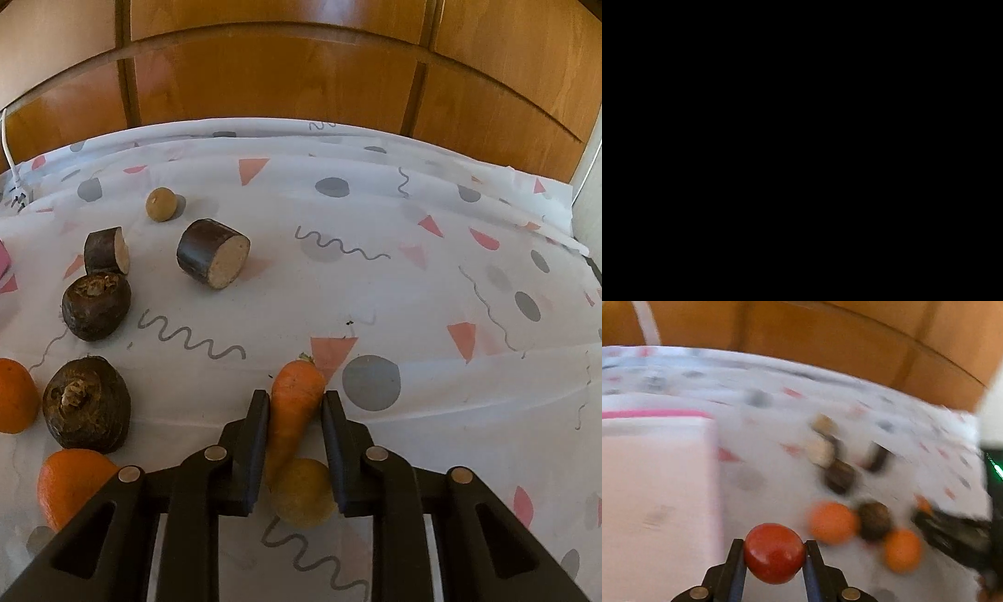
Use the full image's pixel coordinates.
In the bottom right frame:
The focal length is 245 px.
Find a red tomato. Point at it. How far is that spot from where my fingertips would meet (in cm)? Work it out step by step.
Where the fingertips would meet: pixel (773, 545), depth: about 13.1 cm
Red tomato: pixel (773, 554), depth: about 10.7 cm
Ahead = object depth - fingertip depth = 10.7 - 13.1 = -2.4 cm
Right of the fingertips: about 0.0 cm
Down from the fingertips: about -0.2 cm
Total distance = sqrt(ahead^2 + right^2 + down^2) = sqrt((-2.4)^2 + 0.0^2 + (-0.2)^2) = 2.4 cm
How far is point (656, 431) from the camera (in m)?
0.238
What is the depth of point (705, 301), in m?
0.334
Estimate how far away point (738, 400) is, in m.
0.318
